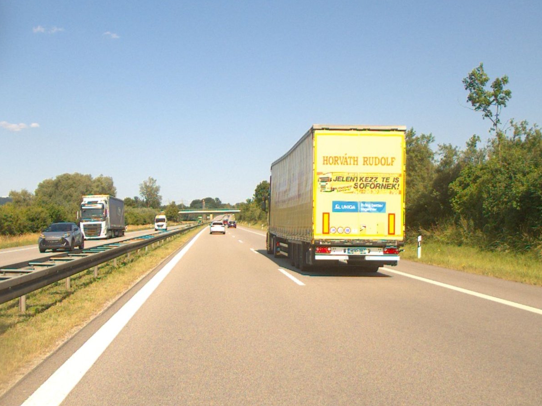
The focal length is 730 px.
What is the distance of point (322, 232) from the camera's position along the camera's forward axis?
1875 cm

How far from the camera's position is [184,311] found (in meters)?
12.3

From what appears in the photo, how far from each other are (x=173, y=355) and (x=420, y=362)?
2.75 m

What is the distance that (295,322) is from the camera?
1119cm

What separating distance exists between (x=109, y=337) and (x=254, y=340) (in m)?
1.91

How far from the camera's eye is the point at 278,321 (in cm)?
1124

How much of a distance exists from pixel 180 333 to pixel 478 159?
3243 cm

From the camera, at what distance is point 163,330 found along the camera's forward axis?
33.6 feet

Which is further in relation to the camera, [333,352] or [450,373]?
[333,352]

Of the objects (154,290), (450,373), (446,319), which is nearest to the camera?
(450,373)

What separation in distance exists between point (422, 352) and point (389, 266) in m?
12.7

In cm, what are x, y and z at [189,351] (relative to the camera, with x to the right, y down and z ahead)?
(-95, 166, 847)

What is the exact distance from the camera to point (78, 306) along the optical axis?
12.5m

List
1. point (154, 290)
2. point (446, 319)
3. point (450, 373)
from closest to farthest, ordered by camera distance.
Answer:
point (450, 373) < point (446, 319) < point (154, 290)

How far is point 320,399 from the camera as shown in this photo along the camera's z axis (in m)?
6.40

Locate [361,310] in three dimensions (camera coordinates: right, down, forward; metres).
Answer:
(1.57, 1.78, 12.80)

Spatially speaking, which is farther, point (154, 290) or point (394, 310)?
point (154, 290)

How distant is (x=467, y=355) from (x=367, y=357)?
4.03ft

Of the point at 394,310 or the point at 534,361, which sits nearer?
the point at 534,361

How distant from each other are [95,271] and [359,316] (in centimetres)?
1020

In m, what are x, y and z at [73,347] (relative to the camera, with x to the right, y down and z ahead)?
(-2.38, 1.67, 8.67)

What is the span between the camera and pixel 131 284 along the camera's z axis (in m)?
17.2

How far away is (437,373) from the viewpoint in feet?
24.8
